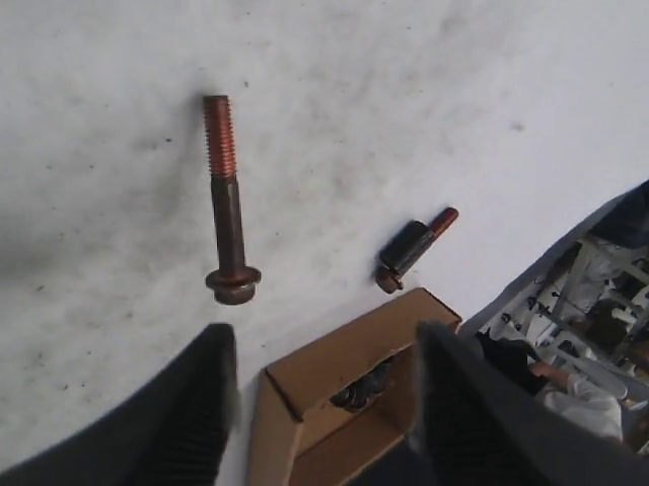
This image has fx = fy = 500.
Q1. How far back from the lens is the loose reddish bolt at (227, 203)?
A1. 6.8 in

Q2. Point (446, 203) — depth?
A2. 13.3 in

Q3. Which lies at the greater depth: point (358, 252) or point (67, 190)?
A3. Point (358, 252)

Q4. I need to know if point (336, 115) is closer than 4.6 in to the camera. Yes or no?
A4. No

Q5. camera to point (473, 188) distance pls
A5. 13.8 in

